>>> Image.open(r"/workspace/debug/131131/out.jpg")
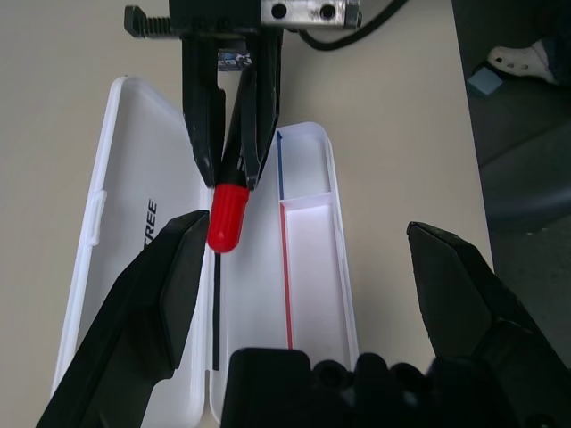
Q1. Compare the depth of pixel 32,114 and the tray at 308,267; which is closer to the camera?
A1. The tray at 308,267

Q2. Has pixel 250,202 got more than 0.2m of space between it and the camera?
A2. Yes

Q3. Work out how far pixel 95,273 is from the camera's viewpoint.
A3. 0.163m

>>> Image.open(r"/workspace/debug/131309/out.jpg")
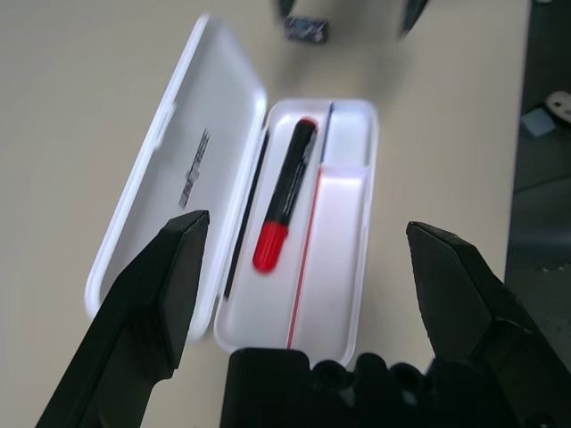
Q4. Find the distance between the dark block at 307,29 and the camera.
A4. 0.320m

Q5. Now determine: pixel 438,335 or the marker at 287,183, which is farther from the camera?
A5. The marker at 287,183

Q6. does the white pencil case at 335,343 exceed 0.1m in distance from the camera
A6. Yes

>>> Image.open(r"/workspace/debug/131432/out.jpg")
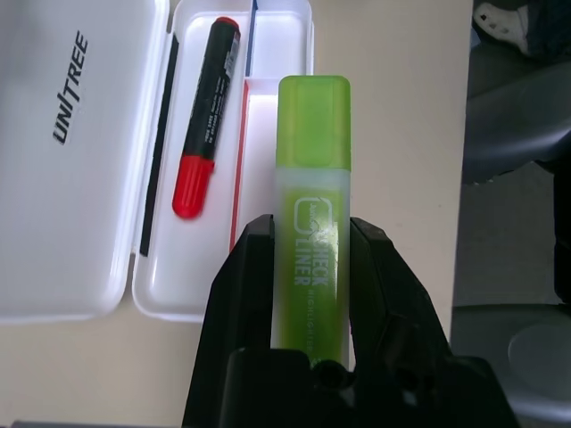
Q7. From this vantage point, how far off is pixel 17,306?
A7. 0.127m

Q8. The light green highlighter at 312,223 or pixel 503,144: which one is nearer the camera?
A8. The light green highlighter at 312,223

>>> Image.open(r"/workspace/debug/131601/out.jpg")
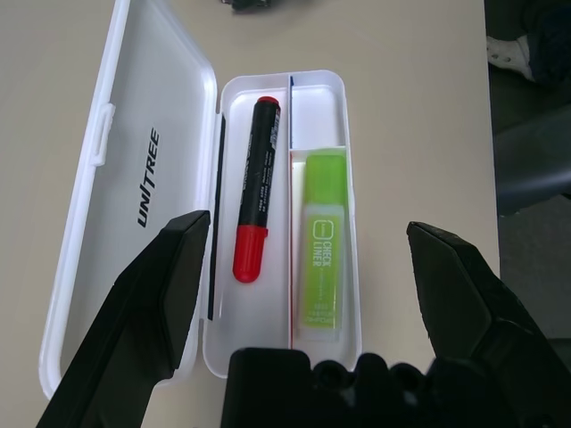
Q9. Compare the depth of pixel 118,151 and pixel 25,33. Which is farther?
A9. Pixel 25,33

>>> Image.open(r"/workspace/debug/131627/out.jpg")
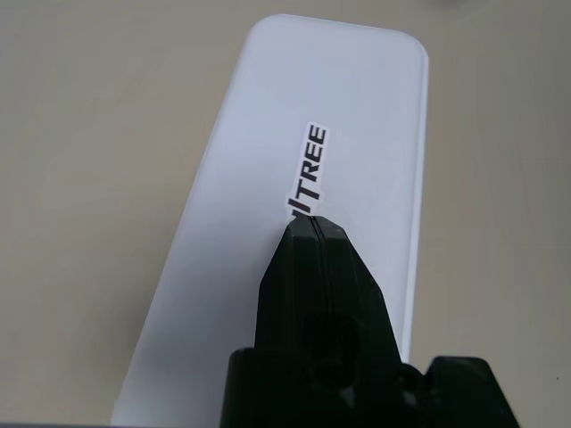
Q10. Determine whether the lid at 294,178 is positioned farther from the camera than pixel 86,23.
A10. No

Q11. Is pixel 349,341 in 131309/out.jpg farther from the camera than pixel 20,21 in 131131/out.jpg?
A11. No

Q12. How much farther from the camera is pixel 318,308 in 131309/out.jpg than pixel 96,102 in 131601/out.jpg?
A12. 0.071m

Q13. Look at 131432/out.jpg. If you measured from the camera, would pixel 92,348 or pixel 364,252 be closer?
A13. Pixel 364,252

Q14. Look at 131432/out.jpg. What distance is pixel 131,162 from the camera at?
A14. 0.186m

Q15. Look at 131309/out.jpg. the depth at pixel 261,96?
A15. 0.281m

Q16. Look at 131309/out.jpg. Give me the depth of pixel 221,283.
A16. 0.230m

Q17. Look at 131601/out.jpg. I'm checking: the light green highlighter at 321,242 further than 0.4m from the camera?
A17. No

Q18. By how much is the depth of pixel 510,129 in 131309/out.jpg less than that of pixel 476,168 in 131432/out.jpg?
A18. 0.153m

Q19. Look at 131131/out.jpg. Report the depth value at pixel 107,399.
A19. 0.065m

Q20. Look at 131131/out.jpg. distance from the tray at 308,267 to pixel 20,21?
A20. 0.512m

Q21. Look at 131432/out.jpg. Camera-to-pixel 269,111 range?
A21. 0.204m

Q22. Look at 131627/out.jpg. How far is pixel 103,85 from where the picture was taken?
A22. 0.175m

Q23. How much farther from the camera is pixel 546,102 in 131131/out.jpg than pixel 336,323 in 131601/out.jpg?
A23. 0.819m

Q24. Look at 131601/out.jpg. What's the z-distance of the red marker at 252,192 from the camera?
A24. 0.216m

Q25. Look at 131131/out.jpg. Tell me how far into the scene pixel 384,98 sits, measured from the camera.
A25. 0.260m

